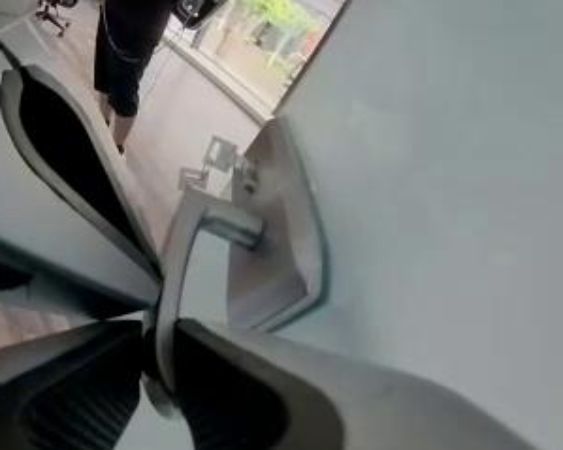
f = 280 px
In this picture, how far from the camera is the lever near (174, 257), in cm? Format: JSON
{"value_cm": 11}
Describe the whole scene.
A gripper with pale fingers and black ribbed pads is at a metal lever handle on a pale, smooth door. Keys hang from the lock beside the handle. In the background someone in dark clothes stands on a wood-look floor near a window with greenery outside.
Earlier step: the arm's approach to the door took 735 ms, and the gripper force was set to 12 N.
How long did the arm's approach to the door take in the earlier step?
735 ms
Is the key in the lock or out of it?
In the lock
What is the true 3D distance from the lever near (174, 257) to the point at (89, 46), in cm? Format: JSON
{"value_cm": 308}
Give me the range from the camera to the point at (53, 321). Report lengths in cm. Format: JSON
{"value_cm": 88}
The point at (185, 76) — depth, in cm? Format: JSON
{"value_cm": 279}
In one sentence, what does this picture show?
A wrist or hand-held camera view of a gripper at a metal door handle, with a person standing in the room behind.
